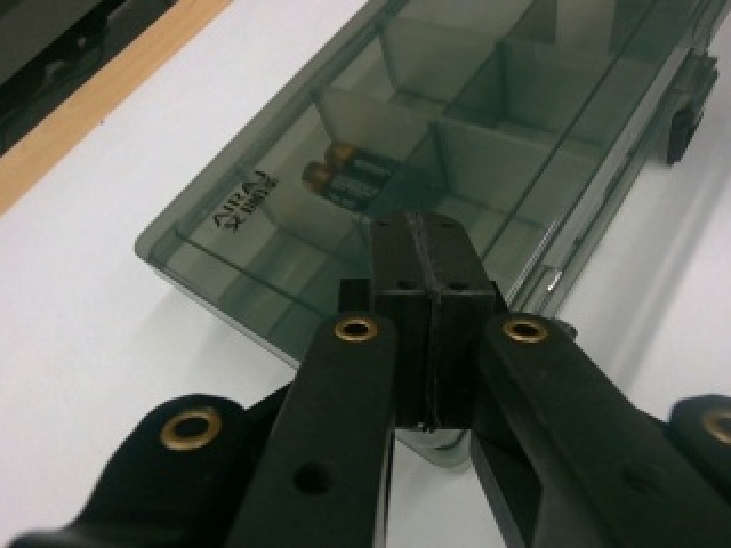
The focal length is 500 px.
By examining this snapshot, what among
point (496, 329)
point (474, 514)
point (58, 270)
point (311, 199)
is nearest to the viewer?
point (496, 329)

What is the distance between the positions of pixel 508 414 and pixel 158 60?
1.329 feet

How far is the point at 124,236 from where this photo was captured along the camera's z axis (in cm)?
25.7

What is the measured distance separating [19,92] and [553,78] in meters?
2.04

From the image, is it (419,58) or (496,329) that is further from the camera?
(419,58)

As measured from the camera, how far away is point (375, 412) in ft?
0.20

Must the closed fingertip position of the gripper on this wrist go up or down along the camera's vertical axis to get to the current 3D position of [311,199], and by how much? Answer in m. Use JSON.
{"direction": "up", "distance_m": 0.028}

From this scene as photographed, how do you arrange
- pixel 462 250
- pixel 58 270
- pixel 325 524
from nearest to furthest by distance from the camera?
1. pixel 325 524
2. pixel 462 250
3. pixel 58 270

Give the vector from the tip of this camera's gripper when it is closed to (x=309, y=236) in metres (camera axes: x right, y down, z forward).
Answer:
(-0.031, -0.015, 0.055)

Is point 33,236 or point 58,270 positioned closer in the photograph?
point 58,270

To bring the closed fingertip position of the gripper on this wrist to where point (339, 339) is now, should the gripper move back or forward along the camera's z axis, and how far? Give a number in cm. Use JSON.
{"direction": "back", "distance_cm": 3.5}

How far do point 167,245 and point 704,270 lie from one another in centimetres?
19.1

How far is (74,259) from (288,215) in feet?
0.49

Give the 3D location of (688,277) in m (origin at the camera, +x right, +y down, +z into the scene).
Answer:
(0.112, 0.001, 0.168)

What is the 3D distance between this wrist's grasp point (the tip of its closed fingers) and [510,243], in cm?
8.8

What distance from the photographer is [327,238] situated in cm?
16.5

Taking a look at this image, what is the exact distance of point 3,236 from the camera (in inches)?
11.21

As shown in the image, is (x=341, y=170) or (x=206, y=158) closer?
(x=341, y=170)

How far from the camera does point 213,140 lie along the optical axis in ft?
0.91

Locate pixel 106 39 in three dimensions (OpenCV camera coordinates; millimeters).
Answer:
(-959, -868, 1851)

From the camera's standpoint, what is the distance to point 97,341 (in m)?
0.23

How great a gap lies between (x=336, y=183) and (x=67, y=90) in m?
1.90

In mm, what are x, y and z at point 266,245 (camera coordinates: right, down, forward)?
(-33, -10, 168)

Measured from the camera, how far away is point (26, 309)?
248 mm

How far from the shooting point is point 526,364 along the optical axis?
0.07m

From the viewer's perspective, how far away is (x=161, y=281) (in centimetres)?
23.4

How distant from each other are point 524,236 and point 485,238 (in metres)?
0.01
